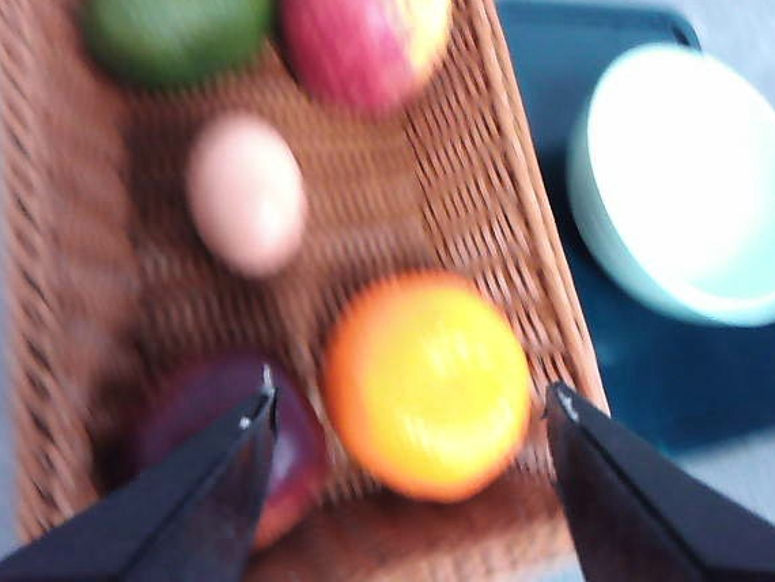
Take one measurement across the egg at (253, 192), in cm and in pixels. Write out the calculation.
Real size ≈ 4.5 cm
Edges: (192, 216), (302, 175)
Size in pixels = √((302 - 192)² + (216 - 175)²) = 117 px
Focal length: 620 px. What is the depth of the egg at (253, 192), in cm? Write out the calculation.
Distance from the camera = focal length · real size / size in pixels = 620 · 4.5 / 117 = 23.8 cm
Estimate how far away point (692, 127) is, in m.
0.361
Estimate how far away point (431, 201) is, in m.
0.299
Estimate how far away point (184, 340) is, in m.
0.247
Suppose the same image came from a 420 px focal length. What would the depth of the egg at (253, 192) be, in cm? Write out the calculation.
Distance from the camera = focal length · real size / size in pixels = 420 · 4.5 / 117 = 16.2 cm
